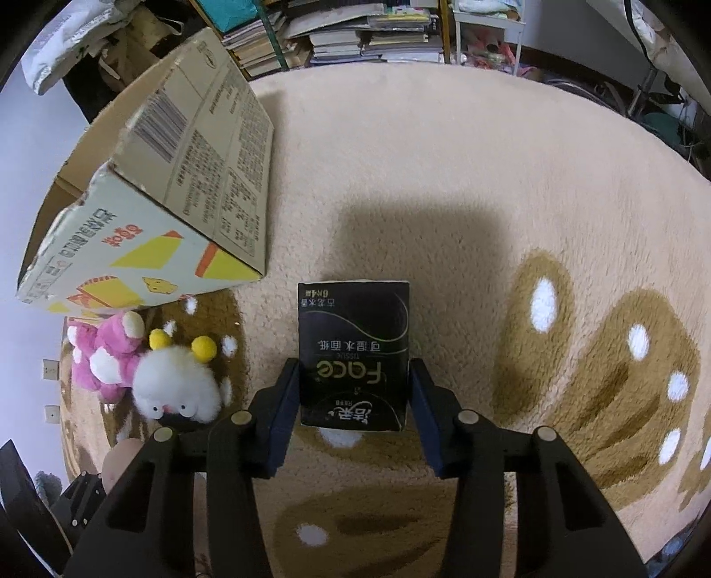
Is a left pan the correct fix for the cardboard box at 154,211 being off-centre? Yes
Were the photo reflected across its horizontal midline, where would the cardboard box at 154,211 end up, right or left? Left
